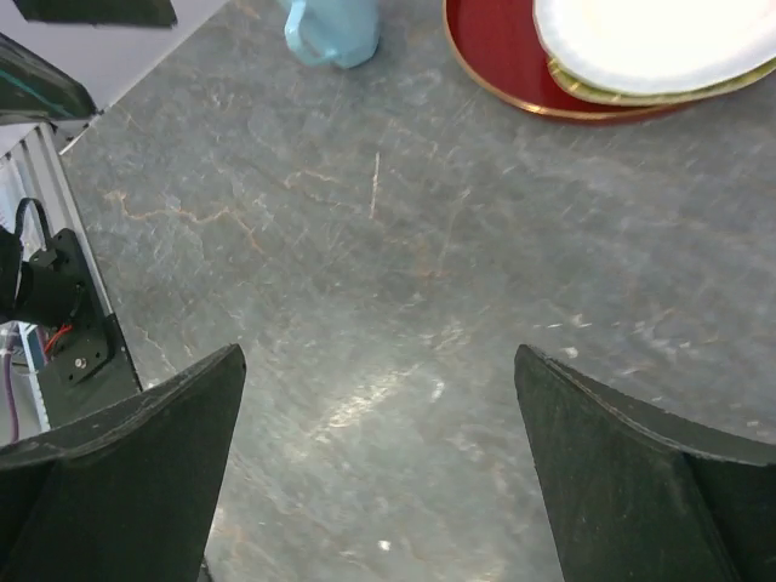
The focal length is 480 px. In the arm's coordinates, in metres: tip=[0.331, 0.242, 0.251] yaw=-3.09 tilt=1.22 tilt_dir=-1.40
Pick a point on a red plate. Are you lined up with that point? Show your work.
Red plate: at (509, 67)
Going straight down, the gripper lands at: (481, 414)
Offset right in the picture ≈ 0.050 m
Offset up in the picture ≈ 0.307 m
Picture right, in the arm's axes = (cos(yaw), sin(yaw)) = (cos(-3.09), sin(-3.09)) = (-0.999, -0.052)
Picture up, in the arm's axes = (-sin(yaw), cos(yaw)) = (0.052, -0.999)
Move = offset right · picture right + offset up · picture up = 0.050 · (-0.999, -0.052) + 0.307 · (0.052, -0.999) = (-0.034, -0.309) m
Goal = tip + move = (0.331, 0.242) + (-0.034, -0.309) = (0.297, -0.067) m
Length of the move = √((-0.034)² + (-0.309)²) = 0.311 m
Lined up (within 0.02 m)? 0.311 ≥ 0.02, so no
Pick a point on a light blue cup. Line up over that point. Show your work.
Light blue cup: at (330, 27)
Going straight down, the gripper lands at: (481, 414)
Offset right in the picture ≈ -0.103 m
Offset up in the picture ≈ 0.347 m
Picture right, in the arm's axes = (cos(yaw), sin(yaw)) = (cos(-3.09), sin(-3.09)) = (-0.999, -0.052)
Picture up, in the arm's axes = (-sin(yaw), cos(yaw)) = (0.052, -0.999)
Move = offset right · picture right + offset up · picture up = -0.103 · (-0.999, -0.052) + 0.347 · (0.052, -0.999) = (0.121, -0.341) m
Goal = tip + move = (0.331, 0.242) + (0.121, -0.341) = (0.452, -0.099) m
Length of the move = √(0.121² + (-0.341)²) = 0.362 m
Lined up before the move (within 0.02 m)? 0.362 ≥ 0.02, so no
